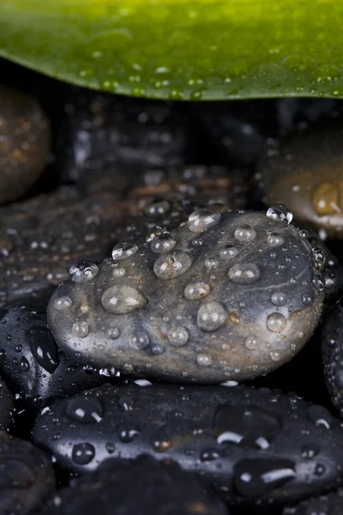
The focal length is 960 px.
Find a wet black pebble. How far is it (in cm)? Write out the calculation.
Position in the image: (195, 299)
Endpoints: (51, 327), (321, 278)
Size in pixels = √((321 − 51)² + (327 − 278)²) = 274 px
Physical size ≈ 4.0 cm
Distance from the camera = focal length × physical size ÷ size in pixels = 960 × 4.0 ÷ 274 = 14.0 cm
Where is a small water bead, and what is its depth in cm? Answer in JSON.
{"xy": [123, 299], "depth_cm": 14.2}
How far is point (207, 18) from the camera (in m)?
0.18
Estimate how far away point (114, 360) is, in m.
0.14
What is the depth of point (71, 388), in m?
0.15
